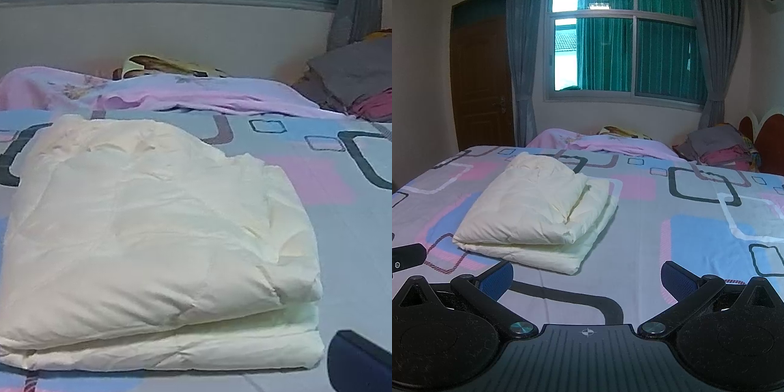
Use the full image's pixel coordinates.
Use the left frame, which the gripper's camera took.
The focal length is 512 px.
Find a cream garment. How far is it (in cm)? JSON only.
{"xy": [156, 246], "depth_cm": 39.8}
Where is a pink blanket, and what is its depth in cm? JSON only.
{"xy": [149, 89], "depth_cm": 110.9}
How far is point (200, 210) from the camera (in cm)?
43.6
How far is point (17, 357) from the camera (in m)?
0.373
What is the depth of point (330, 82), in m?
1.865
